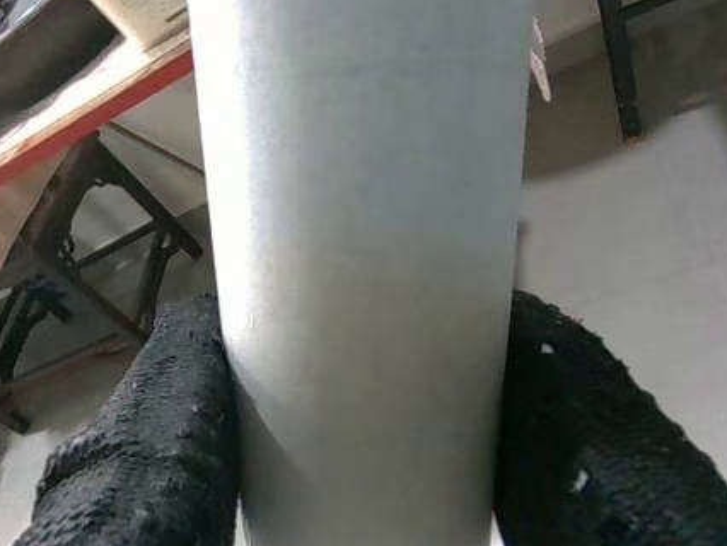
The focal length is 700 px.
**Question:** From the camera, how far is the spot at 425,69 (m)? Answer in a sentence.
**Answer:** Relative to the camera, the spot at 425,69 sits at a depth of 0.059 m.

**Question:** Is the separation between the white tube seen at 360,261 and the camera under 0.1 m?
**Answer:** yep

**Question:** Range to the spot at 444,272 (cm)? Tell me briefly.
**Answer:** The depth of the spot at 444,272 is 6.6 cm.

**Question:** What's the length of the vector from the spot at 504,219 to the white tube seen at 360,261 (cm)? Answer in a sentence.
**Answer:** The Euclidean distance from the spot at 504,219 to the white tube seen at 360,261 measures 1.5 cm.

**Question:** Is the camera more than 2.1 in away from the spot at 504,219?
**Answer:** yep

